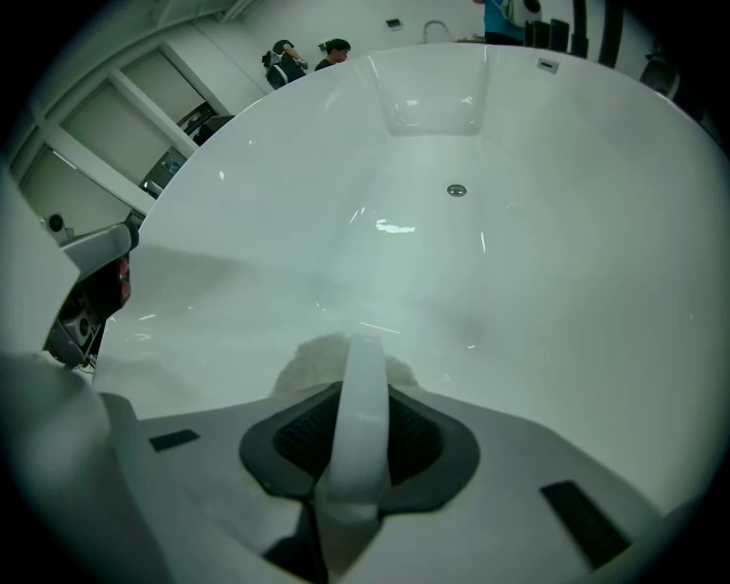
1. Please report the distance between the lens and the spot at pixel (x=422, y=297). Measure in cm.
Approximately 41.1 centimetres.
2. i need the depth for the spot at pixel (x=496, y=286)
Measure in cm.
Approximately 35.3 centimetres.
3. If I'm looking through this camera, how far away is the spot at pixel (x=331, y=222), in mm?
Approximately 533 millimetres.
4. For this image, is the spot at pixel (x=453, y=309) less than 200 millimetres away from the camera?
Nope.
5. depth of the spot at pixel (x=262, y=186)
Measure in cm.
Approximately 34.0 centimetres.
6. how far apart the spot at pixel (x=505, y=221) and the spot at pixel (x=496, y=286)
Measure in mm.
Approximately 217 millimetres.
